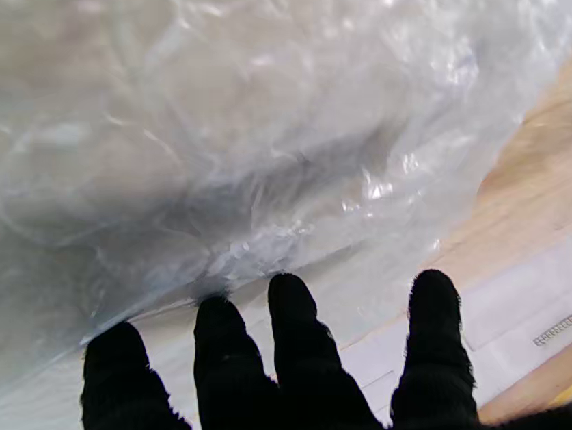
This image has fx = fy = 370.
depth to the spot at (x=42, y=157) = 3.4 in
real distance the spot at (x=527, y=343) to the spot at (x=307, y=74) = 19.2 in
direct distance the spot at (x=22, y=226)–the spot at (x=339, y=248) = 4.4 in
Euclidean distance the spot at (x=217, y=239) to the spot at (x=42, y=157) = 2.0 in
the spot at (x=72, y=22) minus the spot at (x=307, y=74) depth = -1.1 in
